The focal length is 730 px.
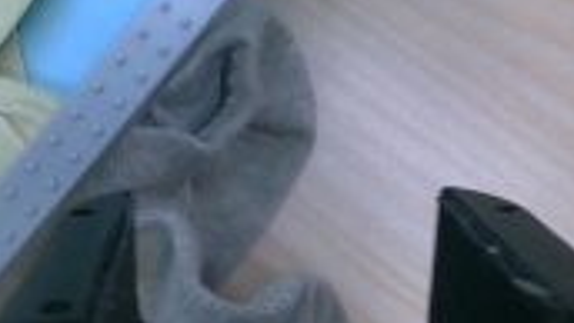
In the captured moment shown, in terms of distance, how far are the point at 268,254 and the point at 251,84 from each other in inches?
1.90

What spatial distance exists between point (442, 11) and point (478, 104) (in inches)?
1.12

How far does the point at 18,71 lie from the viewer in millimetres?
199

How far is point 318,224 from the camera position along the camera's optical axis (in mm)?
206

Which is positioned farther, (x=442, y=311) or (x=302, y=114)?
(x=302, y=114)

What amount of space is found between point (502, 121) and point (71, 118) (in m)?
0.131

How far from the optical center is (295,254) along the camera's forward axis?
8.07 inches

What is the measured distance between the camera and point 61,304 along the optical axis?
0.072m

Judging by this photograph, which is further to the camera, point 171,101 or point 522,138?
point 522,138

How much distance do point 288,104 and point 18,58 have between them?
77 mm

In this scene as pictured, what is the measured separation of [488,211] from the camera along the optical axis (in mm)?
96

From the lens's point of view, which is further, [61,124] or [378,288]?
[378,288]

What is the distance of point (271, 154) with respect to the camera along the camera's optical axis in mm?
202

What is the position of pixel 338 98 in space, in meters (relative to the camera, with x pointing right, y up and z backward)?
(0.014, 0.018, -0.209)

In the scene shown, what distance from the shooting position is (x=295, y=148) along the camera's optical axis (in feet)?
0.670

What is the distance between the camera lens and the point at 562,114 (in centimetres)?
21.1

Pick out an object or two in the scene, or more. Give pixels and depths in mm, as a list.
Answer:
- grey sock (235, 254): 201 mm

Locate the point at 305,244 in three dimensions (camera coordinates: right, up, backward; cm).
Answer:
(0.5, -2.4, -20.5)
